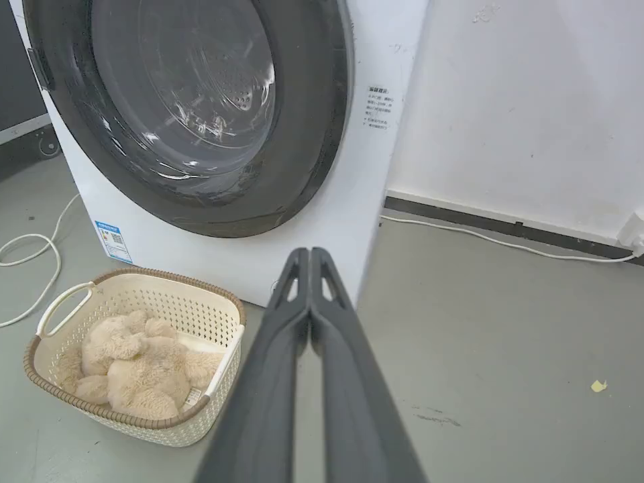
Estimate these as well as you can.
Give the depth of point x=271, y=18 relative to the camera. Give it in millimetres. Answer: I'd say 345mm.
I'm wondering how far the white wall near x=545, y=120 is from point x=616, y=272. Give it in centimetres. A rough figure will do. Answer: Straight line: 48cm.
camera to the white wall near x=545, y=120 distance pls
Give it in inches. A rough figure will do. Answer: It's 32in away.
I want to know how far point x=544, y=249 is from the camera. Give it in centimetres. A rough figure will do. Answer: 99cm or so.
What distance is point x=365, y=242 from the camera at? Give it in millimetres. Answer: Maybe 515mm.
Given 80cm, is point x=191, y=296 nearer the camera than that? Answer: Yes
